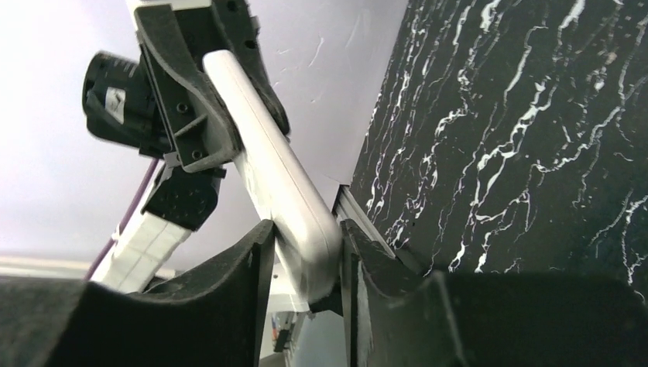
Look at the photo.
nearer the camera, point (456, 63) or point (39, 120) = point (456, 63)
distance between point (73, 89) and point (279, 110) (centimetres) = 62.1
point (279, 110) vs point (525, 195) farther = point (525, 195)
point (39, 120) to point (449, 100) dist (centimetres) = 70.0
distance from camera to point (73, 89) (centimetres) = 59.2
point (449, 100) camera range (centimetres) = 46.8
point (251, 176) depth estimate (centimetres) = 15.0
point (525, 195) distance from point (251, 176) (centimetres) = 29.0
